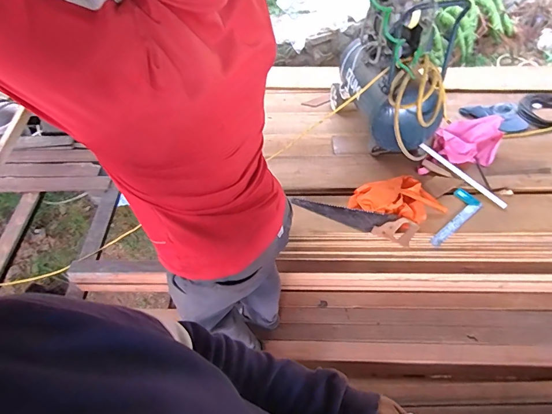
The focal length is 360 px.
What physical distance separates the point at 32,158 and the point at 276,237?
213.8cm

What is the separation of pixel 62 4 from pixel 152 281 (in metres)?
1.49

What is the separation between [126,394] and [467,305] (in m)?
1.57

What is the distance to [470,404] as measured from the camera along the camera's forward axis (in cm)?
129.5

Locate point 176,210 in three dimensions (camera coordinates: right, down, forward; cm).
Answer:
(-16.3, 0.6, 58.8)

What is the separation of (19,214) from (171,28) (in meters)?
2.27

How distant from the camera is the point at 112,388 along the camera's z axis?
8.38 inches

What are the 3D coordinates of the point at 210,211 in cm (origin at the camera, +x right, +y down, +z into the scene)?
(-11.4, 0.8, 62.5)

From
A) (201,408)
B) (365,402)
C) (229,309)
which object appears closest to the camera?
(201,408)

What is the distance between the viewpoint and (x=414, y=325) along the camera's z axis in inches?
57.54

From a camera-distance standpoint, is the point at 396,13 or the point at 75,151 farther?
the point at 75,151

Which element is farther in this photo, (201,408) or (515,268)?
(515,268)

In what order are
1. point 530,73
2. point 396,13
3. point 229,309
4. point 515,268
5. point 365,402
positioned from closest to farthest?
point 365,402 < point 229,309 < point 396,13 < point 515,268 < point 530,73

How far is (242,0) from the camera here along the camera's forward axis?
42.6cm

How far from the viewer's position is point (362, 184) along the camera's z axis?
1500 mm

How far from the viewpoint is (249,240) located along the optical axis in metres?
0.74

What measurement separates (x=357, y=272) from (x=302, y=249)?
0.867 ft

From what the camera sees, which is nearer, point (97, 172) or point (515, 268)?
point (515, 268)

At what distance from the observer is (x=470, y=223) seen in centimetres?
142.0

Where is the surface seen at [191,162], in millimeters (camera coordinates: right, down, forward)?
(-113, -59, 481)

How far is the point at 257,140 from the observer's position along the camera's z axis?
2.102ft

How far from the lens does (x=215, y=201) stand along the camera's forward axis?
60.9 centimetres

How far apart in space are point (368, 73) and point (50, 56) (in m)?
1.50
